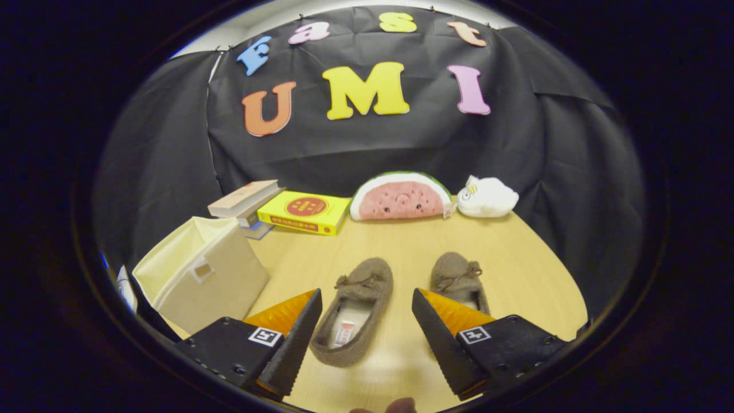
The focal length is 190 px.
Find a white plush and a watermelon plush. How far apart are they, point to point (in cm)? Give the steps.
White plush: at (488, 198), depth ≈ 45.8 cm
Watermelon plush: at (401, 195), depth ≈ 50.1 cm
Offset across the image ≈ 25.5 cm
Depth offset = 50.1 - 45.8 = 4.3 cm
Straight-line distance = sqrt(offset across the image^2 + depth offset^2) = sqrt(25.5^2 + 4.3^2) = 25.9 cm
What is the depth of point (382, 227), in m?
0.519
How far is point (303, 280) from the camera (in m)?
0.348
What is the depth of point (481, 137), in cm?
66.6
